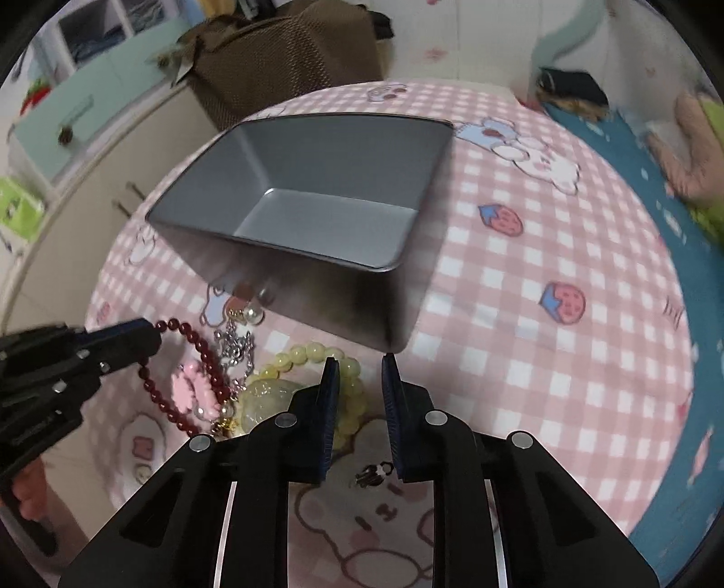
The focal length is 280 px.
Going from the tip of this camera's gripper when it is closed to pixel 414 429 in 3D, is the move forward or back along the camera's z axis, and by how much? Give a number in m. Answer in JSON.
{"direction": "back", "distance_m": 0.053}

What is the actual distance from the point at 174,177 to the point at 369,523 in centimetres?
40.2

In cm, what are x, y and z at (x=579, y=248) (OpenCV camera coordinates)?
(14.8, -3.5, 13.9)

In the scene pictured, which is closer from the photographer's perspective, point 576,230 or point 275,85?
point 576,230

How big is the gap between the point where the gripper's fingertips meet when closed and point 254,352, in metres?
0.060

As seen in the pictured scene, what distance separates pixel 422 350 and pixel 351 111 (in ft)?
0.924

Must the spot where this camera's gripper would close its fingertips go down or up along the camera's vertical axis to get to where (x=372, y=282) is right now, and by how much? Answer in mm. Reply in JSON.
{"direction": "up", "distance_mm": 42}

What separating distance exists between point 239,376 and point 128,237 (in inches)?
10.00

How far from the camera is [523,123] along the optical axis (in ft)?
0.717

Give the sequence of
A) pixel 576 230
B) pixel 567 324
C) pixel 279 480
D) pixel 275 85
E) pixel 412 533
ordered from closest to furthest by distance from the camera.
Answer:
pixel 279 480 < pixel 412 533 < pixel 567 324 < pixel 576 230 < pixel 275 85

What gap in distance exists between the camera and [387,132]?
12.6 centimetres

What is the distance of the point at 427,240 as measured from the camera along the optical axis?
0.335 ft

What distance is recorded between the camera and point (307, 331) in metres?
0.146

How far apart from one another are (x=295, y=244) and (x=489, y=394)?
0.467ft

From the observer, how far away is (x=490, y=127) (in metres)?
0.217

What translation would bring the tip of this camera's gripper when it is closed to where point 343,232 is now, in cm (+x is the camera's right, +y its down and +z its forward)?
(-0.9, -7.9, 4.3)

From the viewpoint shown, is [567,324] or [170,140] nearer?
[567,324]

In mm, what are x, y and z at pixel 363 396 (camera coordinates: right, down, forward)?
(3, 44, 124)

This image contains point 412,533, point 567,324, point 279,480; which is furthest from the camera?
point 567,324

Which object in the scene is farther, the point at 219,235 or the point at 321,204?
the point at 321,204

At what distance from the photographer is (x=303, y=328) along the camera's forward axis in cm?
14.7

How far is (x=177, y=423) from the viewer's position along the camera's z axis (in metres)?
0.126

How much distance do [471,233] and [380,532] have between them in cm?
16.9

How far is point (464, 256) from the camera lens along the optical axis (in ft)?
0.497

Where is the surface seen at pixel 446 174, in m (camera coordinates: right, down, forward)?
(0.039, -0.055, 0.108)

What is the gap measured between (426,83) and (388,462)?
423mm

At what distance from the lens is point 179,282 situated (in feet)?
0.601
